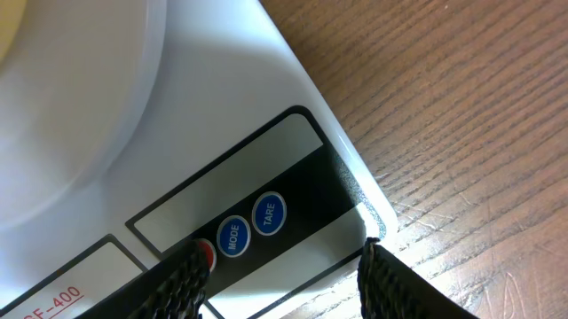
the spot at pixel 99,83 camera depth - 7.2 cm
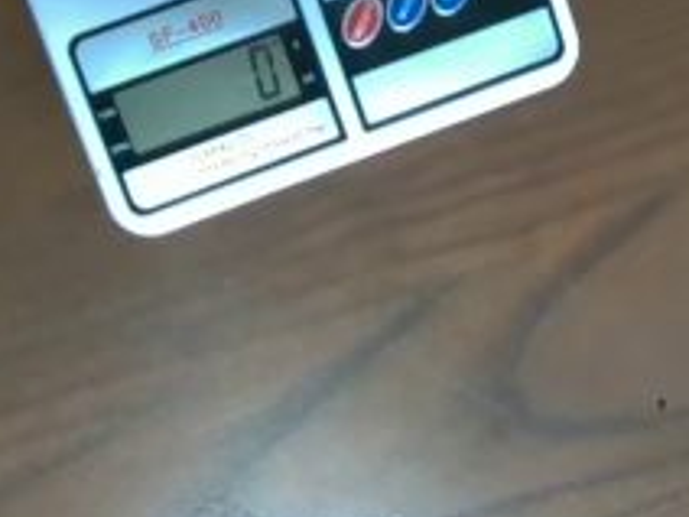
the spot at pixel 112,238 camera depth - 32.2 cm
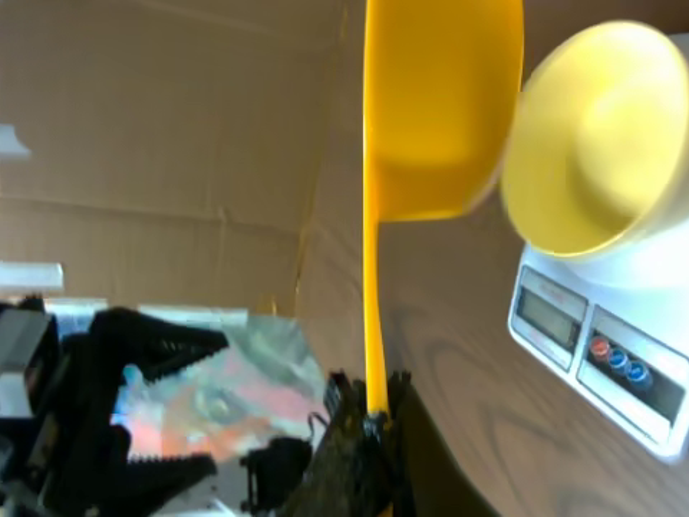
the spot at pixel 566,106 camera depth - 27.5 cm
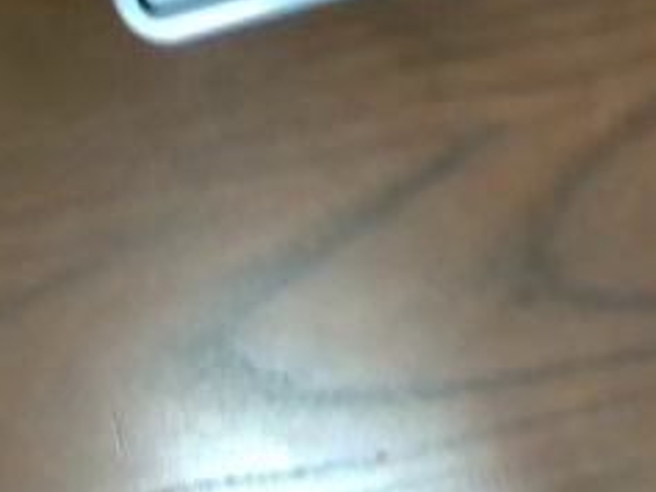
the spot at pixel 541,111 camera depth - 25.5 cm
